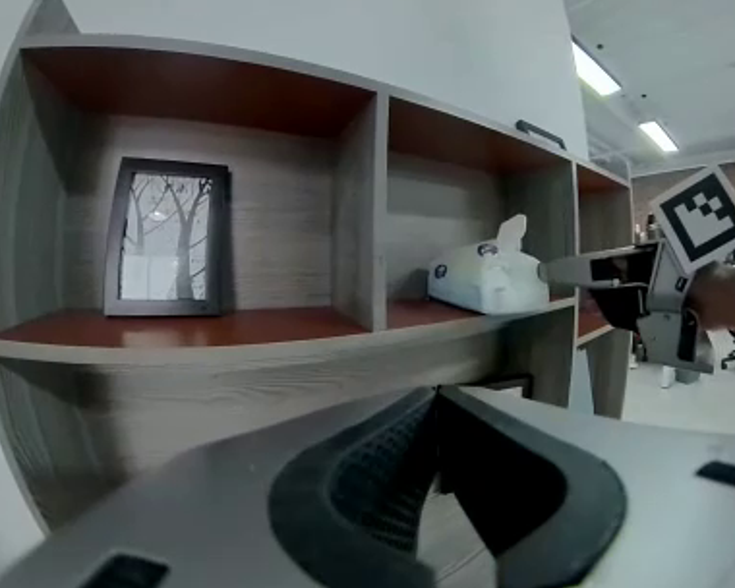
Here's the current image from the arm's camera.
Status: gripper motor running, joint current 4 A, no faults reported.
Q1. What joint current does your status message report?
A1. The reported joint current is 4 A.

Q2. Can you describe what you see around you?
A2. I see a grey wooden shelf unit with reddish-brown shelf surfaces, holding a dark-framed picture and a white tissue box. Another gripper with a black and white square marker is reaching in from the right, next to the tissue box. My own dark gripper fingers are at the bottom, and a bright room with ceiling lights is visible beyond the shelf.

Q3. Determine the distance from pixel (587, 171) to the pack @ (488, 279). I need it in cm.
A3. Somewhere around 30.0 centimetres.

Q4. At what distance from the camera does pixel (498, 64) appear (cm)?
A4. Approximately 40.5 centimetres.

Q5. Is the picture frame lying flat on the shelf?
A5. No, the picture frame is standing upright.

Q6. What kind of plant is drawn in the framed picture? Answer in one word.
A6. Trees

